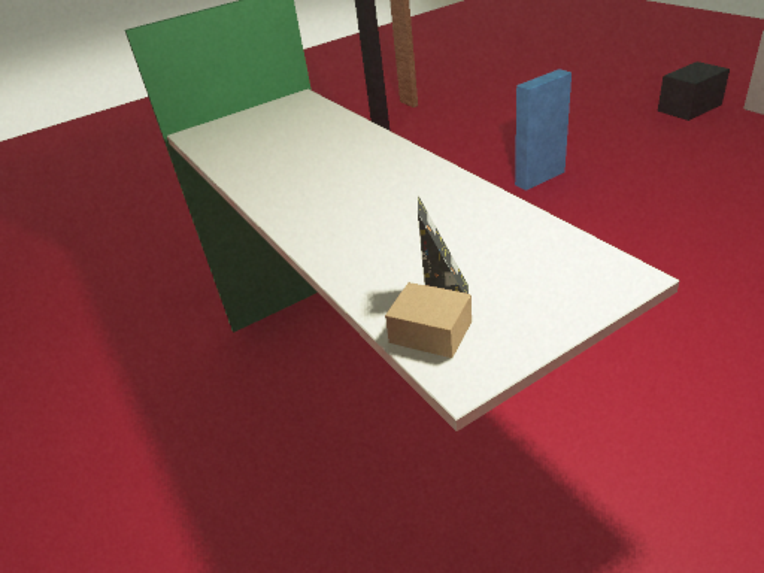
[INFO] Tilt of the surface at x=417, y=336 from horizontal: 90 deg
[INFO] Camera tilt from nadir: 53 deg
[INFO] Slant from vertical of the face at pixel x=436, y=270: 0 deg
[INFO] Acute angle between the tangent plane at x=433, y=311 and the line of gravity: 90 deg
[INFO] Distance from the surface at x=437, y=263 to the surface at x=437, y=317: 4.5 in
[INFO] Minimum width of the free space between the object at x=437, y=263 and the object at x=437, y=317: 0.7 in
